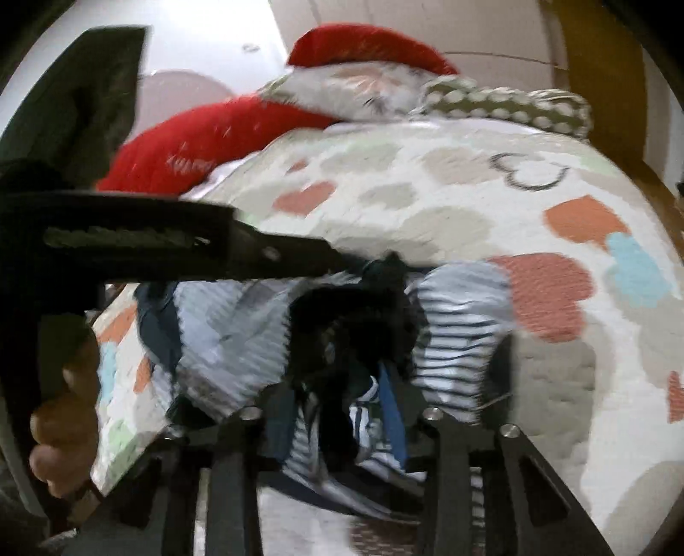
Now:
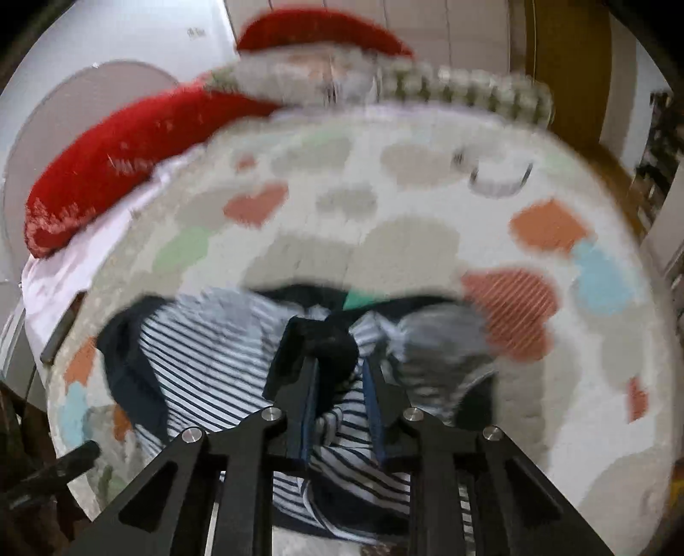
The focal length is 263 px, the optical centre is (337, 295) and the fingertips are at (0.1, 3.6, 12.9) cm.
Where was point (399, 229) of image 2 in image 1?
[436, 218]
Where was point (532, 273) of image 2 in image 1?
[564, 259]
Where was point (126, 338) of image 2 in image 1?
[163, 299]
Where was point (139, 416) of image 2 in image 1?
[165, 365]
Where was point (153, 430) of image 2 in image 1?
[169, 379]
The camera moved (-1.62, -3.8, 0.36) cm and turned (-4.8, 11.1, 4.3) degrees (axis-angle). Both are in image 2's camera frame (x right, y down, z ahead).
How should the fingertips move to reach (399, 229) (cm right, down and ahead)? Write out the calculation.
Same point in image 1: (436, 218)
Lens distortion: too large to triangulate
Estimated depth ≈ 23.9 cm
Right of the camera ≈ 5.9 cm
Down from the camera ≈ -6.3 cm
From the fingertips = (right, down, depth) - fingertips = (5.9, -6.3, 23.9) - (0.1, 3.6, 12.9) = (5.8, -9.9, 11.0) cm
Is that point where the fingertips would close? no
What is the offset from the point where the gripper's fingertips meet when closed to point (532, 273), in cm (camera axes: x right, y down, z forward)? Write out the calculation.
Same point in image 1: (564, 259)
Lens distortion: too large to triangulate
Estimated depth ≈ 18.4 cm
Right of the camera ≈ 17.0 cm
Down from the camera ≈ -1.9 cm
From the fingertips = (right, down, depth) - fingertips = (17.0, -1.9, 18.4) - (0.1, 3.6, 12.9) = (16.9, -5.5, 5.5) cm
Is that point where the fingertips would close? no
